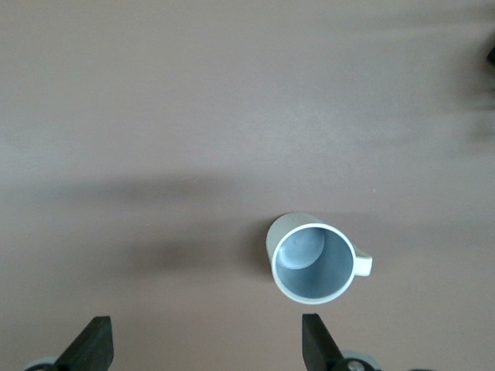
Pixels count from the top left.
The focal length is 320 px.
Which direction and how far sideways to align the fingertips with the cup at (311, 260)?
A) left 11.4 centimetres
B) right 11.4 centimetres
B)
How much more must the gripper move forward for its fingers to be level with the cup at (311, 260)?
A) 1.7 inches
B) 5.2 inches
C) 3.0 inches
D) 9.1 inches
D)
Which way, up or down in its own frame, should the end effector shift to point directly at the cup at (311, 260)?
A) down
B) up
A)
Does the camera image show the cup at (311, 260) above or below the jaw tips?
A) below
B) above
B)
